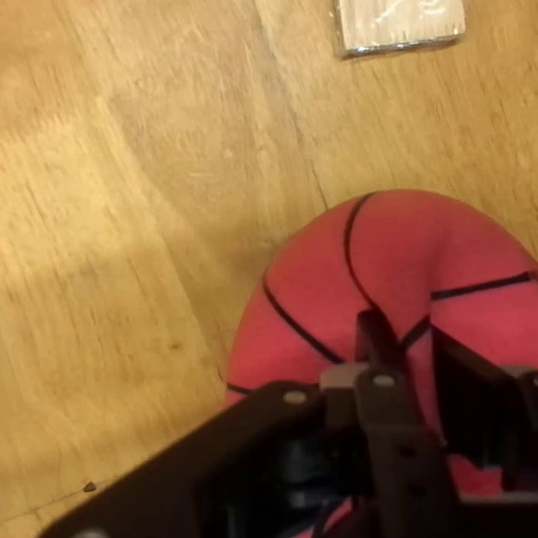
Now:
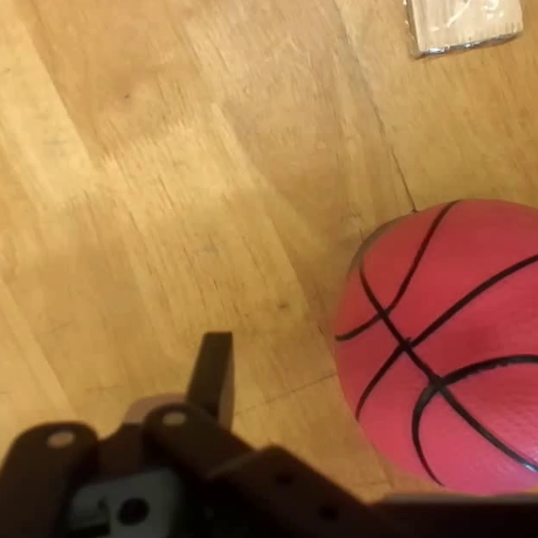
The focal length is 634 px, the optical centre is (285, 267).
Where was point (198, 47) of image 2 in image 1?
[80, 28]
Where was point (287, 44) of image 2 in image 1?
[191, 31]
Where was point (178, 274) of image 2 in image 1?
[46, 302]
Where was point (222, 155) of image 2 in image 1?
[106, 159]
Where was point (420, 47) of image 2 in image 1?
[346, 44]
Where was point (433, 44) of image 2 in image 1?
[362, 42]
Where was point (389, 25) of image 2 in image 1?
[311, 18]
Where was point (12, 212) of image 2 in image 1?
out of view
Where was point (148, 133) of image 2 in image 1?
[15, 128]
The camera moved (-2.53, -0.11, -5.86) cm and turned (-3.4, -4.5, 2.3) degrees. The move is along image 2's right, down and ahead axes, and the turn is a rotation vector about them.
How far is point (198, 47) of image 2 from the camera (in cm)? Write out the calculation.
Match in image 1: (80, 28)
Lens distortion: small
Without the rotation = (80, 28) rotated by (3.4, 4.5, -2.3) degrees = (119, -2)
Shift in x = 119 - 198 = -79 px
Pixels from centre = 119 - 285 = -166 px
Depth = (focal length * move right - pixels from centre * move ahead) / shift = (634 * (-2.53) - (-166) * (-5.86)) / (-79) = (-1604.02 - 972.76) / (-79) = -2576.78 / (-79) = 32.6 cm
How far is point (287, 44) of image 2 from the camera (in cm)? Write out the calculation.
Match in image 1: (191, 31)
Lens distortion: small
Without the rotation = (191, 31) rotated by (3.4, 4.5, -2.3) degrees = (230, -7)
Shift in x = 230 - 287 = -57 px
Pixels from centre = 230 - 285 = -55 px
Depth = (focal length * move right - pixels from centre * move ahead) / shift = (634 * (-2.53) - (-55) * (-5.86)) / (-57) = (-1604.02 - 322.3) / (-57) = -1926.32 / (-57) = 33.8 cm
